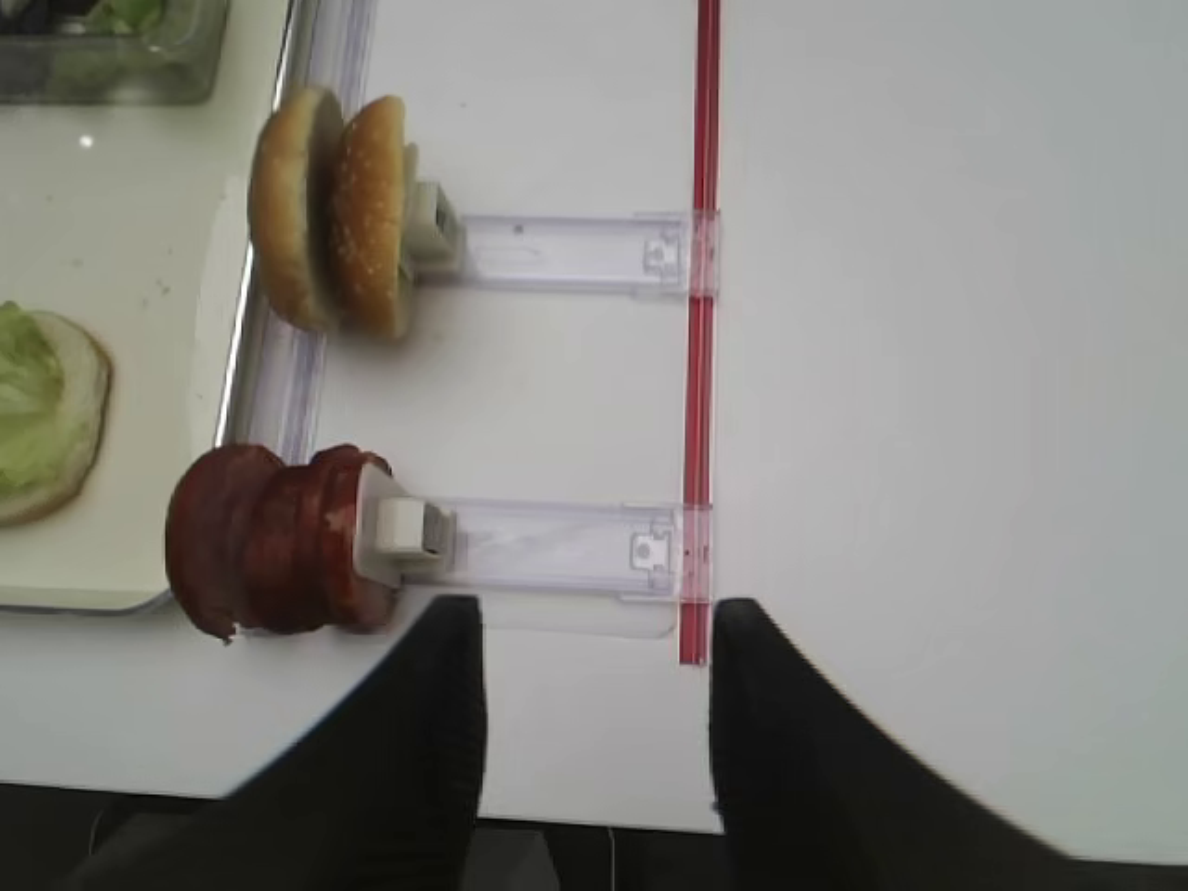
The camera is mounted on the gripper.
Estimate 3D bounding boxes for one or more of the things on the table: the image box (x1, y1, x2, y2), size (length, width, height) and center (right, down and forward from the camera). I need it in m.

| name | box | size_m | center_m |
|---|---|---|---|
| clear plastic rail | [355, 468, 698, 603] | [0.112, 0.037, 0.051] | [-0.022, 0.034, 0.330] |

